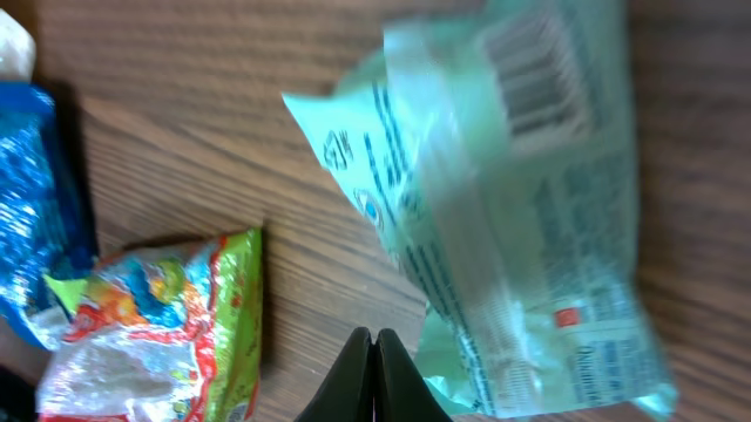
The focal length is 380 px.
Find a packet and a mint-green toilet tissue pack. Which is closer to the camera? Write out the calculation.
Packet: pixel (157, 358), depth ~ 16.4 cm
Mint-green toilet tissue pack: pixel (471, 133), depth ~ 7.7 cm
Comparison: 7.7 < 16.4
Closer: mint-green toilet tissue pack
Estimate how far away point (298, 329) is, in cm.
18.8
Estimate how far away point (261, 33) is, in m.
0.12
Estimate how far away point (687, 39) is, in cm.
8.5
